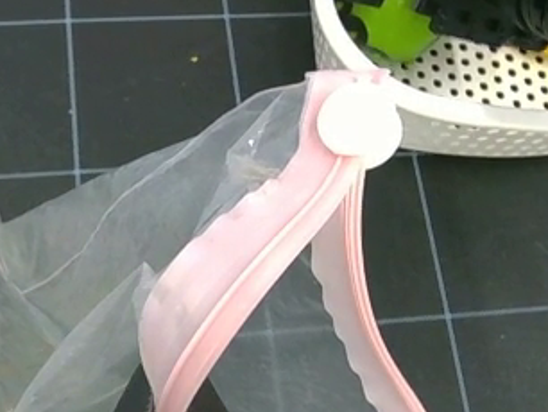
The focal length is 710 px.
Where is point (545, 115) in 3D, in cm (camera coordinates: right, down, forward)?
(13.9, -4.5, 39.1)

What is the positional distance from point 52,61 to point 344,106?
34.7 centimetres

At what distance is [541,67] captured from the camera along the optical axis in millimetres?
510

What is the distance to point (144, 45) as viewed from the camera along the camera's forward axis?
0.462 meters

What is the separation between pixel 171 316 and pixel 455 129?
1.063 ft

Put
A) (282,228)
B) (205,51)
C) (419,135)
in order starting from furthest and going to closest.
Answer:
(205,51), (419,135), (282,228)

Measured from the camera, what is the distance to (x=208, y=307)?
114 millimetres

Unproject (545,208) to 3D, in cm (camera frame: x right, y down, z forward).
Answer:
(17.1, 0.3, 47.3)

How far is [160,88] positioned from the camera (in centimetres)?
45.2

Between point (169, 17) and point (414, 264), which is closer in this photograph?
point (414, 264)

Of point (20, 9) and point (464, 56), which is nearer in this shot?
point (20, 9)

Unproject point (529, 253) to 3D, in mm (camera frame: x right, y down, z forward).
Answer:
(157, 31, 457)

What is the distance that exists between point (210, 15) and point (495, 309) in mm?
261

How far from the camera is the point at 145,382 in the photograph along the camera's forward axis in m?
0.134

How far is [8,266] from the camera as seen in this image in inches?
14.72

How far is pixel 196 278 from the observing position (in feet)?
0.389

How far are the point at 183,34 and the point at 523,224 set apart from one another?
24.8 centimetres

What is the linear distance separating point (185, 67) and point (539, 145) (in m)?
0.222

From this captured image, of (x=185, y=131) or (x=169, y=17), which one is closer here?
(x=185, y=131)

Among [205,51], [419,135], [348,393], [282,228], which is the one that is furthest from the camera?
[205,51]

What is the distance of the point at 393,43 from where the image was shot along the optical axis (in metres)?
0.430

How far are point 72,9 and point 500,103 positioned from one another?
0.938ft

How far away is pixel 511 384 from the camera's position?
1.377 ft
